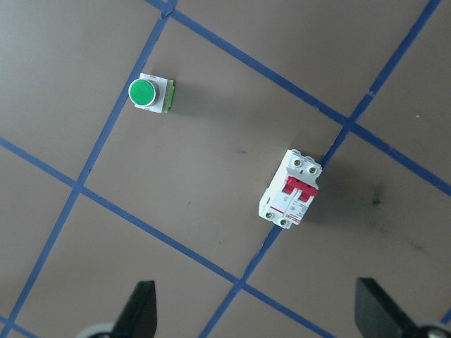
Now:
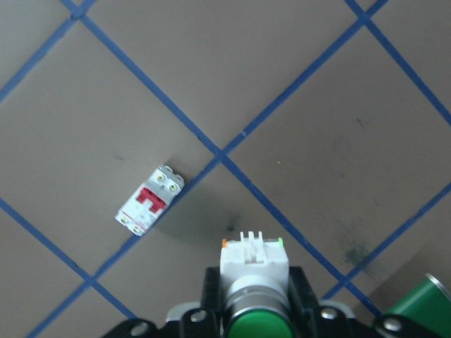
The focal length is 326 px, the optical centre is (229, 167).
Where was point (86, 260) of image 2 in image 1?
[231, 263]
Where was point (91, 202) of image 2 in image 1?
[223, 205]
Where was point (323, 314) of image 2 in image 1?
on the gripper
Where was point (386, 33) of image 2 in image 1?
out of view
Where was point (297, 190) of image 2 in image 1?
[445, 141]
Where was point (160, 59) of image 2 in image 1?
[262, 38]
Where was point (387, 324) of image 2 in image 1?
on the gripper
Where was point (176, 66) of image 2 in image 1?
[281, 41]
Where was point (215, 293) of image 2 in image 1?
on the gripper
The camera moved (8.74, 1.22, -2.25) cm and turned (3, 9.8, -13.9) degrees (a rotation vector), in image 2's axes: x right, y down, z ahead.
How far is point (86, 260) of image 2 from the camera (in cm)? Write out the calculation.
In image 1: (231, 263)
Lens distortion: small
With the camera's turn undone = (231, 263) rotated by (-3, -9.8, 13.9) degrees = (149, 275)
Disparity in x = 149 - 86 = 63 px
Pixels from centre = 149 - 229 = -80 px
Depth = (focal length × move right - pixels from centre × move ahead) / disparity = (326 × 8.74 - (-80) × (-2.25)) / 63 = (2849.24 - 180) / 63 = 2669.24 / 63 = 42.4 cm
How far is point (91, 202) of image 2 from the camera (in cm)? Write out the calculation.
In image 1: (223, 205)
Lens distortion: small
With the camera's turn undone = (223, 205) rotated by (-3, -9.8, 13.9) degrees = (155, 214)
Disparity in x = 155 - 91 = 64 px
Pixels from centre = 155 - 229 = -74 px
Depth = (focal length × move right - pixels from centre × move ahead) / disparity = (326 × 8.74 - (-74) × (-2.25)) / 64 = (2849.24 - 166.5) / 64 = 2682.74 / 64 = 41.9 cm
